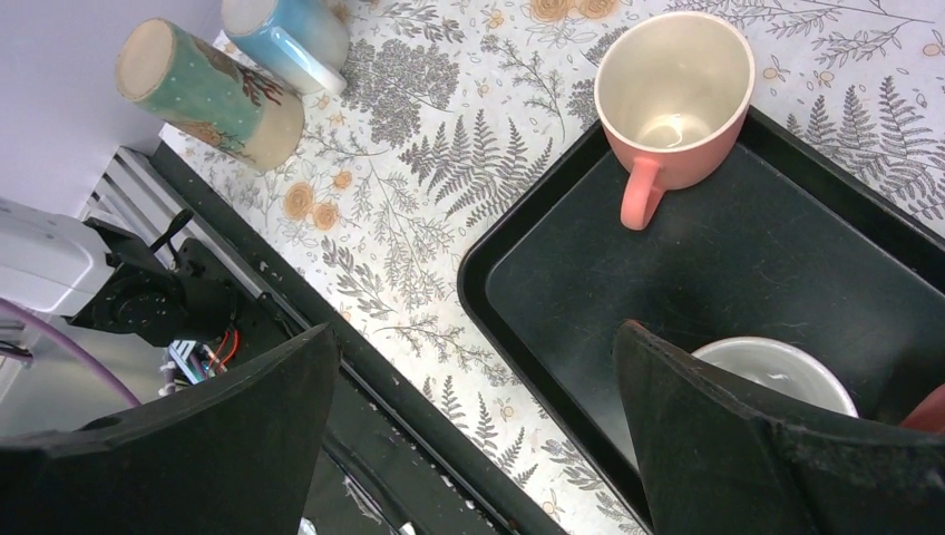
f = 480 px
Find the black rectangular plastic tray seen at x=779, y=255 in the image. Is the pale green ceramic mug seen at x=178, y=77 to the right or left of it?
left
Should the gripper move to the right or to the left in order to pull away from the pink glazed mug seen at x=674, y=83?
left
Considering only the image's vertical axis, to reach the pink glazed mug seen at x=674, y=83, which way does the black rectangular plastic tray seen at x=779, y=255 need to move?
up
Tell me whether the pale green ceramic mug seen at x=178, y=77 needs to go down or up in the image to reach the black rectangular plastic tray seen at x=779, y=255.
down
